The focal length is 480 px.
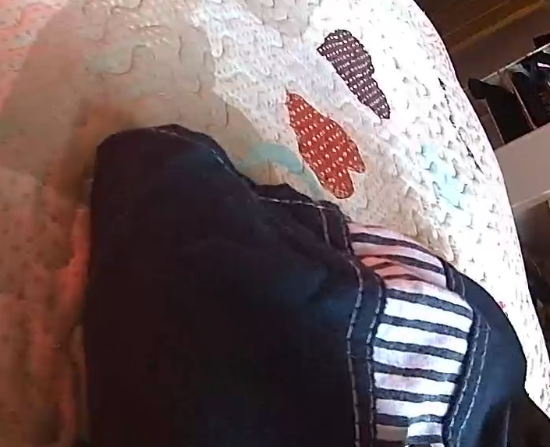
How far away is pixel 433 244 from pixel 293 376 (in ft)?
0.70

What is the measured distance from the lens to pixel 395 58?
0.40m

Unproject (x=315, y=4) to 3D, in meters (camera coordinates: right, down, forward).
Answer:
(0.031, -0.167, 0.335)

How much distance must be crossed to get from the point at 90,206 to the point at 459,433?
0.12 metres

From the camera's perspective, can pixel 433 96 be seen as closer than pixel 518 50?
Yes

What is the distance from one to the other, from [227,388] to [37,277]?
5.8 centimetres

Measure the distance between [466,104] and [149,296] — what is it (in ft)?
1.70

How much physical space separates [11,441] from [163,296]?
49mm

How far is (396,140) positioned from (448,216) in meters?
0.07

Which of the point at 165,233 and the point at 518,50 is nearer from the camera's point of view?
the point at 165,233

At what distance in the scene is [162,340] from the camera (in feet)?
0.31

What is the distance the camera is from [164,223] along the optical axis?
0.11 meters

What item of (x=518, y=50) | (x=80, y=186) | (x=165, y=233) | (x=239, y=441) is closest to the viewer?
(x=239, y=441)

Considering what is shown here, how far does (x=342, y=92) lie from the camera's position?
30.3 centimetres

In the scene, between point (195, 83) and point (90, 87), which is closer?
point (90, 87)

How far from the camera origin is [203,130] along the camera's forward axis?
0.595 feet

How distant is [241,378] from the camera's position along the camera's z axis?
0.09 m

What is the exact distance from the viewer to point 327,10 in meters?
0.34

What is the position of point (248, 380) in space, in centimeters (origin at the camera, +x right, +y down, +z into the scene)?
(-0.5, 3.2, 9.5)

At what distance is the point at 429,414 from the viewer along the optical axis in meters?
0.11

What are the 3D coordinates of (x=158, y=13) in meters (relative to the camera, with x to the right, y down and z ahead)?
(-0.049, -0.095, 0.195)

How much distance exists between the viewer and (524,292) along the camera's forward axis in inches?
16.28

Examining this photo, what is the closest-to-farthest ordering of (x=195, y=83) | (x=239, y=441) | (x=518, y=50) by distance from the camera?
(x=239, y=441), (x=195, y=83), (x=518, y=50)
